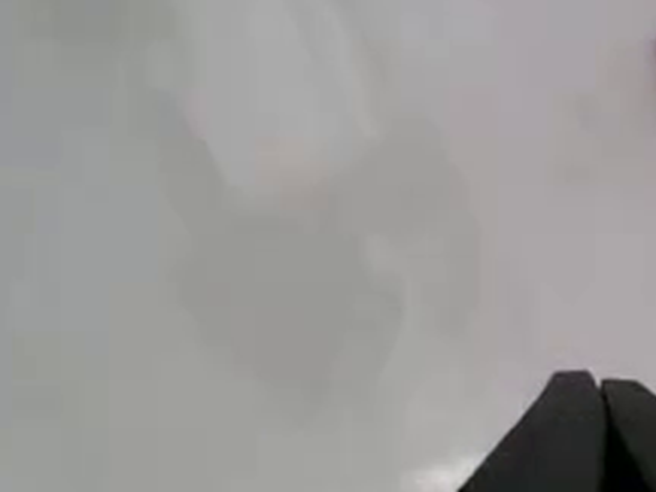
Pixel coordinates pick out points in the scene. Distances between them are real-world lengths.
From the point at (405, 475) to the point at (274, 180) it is 104 millimeters.
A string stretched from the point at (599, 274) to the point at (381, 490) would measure 95 millimeters.
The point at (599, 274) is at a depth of 293 millimeters.
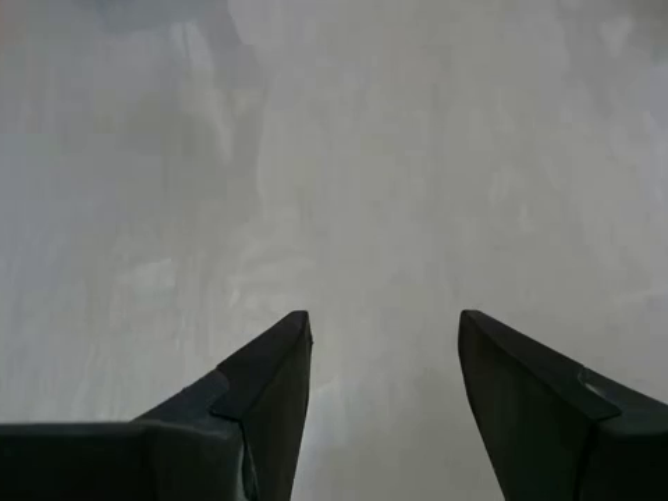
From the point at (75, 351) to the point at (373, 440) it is 152 millimeters.
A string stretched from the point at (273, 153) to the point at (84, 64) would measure 156 millimeters.
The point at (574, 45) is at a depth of 261 millimeters.
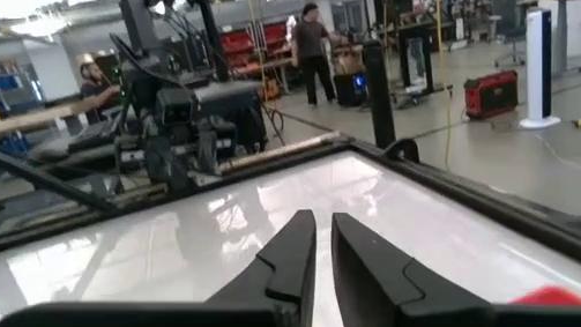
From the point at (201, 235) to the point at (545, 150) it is 2535 millimeters.
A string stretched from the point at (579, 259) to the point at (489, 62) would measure 4215 millimeters.
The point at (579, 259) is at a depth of 345 millimeters.
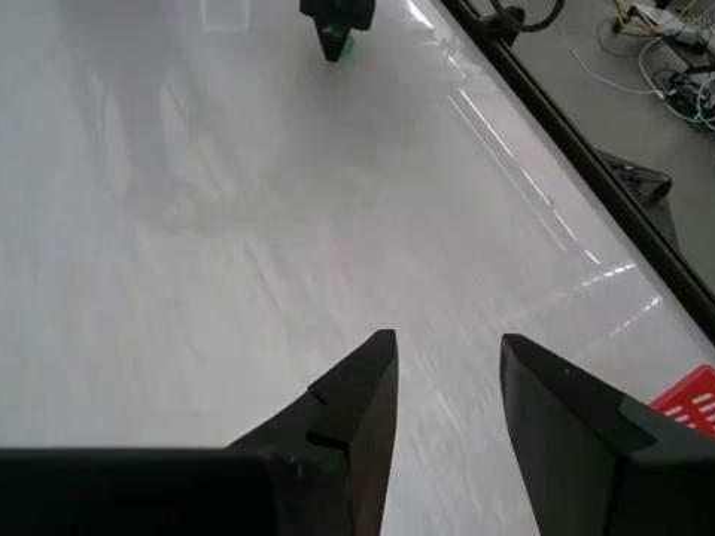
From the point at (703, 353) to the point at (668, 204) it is 701 millimeters.
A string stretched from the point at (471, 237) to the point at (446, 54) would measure 265 millimeters.
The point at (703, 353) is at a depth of 375 millimeters.
